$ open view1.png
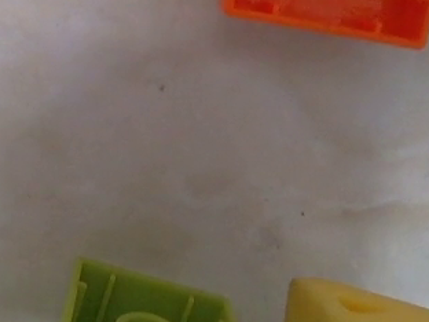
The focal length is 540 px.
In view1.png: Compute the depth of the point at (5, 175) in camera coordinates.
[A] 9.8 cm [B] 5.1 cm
[A] 9.8 cm
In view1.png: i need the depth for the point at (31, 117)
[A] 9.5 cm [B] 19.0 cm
[A] 9.5 cm
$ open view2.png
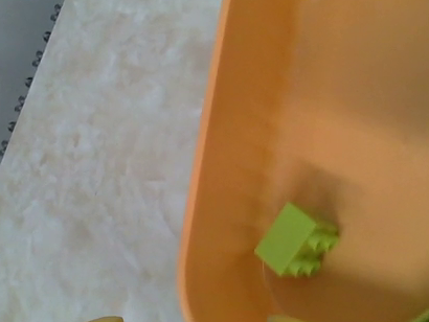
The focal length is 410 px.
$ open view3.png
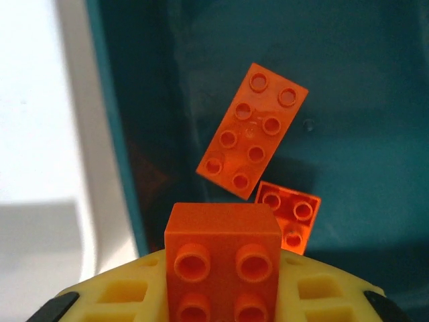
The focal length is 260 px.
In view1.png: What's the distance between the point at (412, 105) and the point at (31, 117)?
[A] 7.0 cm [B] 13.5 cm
[A] 7.0 cm
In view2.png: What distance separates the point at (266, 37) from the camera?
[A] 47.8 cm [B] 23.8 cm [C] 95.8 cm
[B] 23.8 cm
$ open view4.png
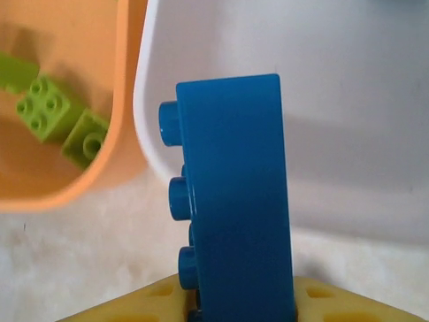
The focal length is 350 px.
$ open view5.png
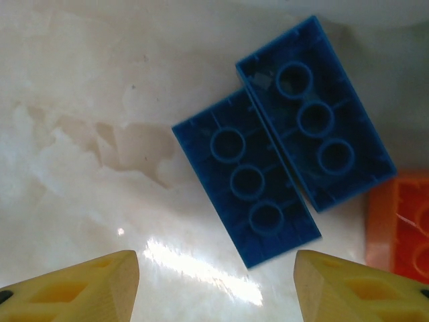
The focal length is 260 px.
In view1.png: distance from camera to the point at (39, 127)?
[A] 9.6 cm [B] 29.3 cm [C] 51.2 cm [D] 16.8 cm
[A] 9.6 cm
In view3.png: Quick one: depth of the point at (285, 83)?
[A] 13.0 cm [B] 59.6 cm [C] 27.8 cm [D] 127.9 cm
[A] 13.0 cm
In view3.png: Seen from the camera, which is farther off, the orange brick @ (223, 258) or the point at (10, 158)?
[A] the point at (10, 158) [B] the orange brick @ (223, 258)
[A] the point at (10, 158)
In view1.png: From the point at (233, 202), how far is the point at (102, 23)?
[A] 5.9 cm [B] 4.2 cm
[B] 4.2 cm
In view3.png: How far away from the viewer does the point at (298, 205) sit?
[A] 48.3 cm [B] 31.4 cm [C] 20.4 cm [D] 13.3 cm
[D] 13.3 cm
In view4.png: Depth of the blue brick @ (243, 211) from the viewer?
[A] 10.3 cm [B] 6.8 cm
[B] 6.8 cm
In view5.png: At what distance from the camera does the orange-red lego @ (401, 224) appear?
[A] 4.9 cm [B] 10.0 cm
[B] 10.0 cm
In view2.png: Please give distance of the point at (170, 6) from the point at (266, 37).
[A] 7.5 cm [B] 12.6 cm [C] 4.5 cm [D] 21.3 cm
[B] 12.6 cm
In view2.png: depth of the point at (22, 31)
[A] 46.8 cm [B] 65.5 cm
[A] 46.8 cm
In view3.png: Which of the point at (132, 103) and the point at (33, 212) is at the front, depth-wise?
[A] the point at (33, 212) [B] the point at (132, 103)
[B] the point at (132, 103)
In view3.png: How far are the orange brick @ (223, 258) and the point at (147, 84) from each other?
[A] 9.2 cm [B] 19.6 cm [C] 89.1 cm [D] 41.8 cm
[A] 9.2 cm
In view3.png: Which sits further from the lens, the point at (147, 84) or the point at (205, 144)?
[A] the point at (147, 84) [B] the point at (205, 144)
[B] the point at (205, 144)
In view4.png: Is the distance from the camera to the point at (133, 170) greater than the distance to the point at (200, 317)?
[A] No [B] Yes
[B] Yes
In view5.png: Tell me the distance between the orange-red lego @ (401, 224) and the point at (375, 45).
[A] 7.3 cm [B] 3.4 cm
[A] 7.3 cm
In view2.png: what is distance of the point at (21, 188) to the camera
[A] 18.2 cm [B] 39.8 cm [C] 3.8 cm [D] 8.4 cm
[B] 39.8 cm
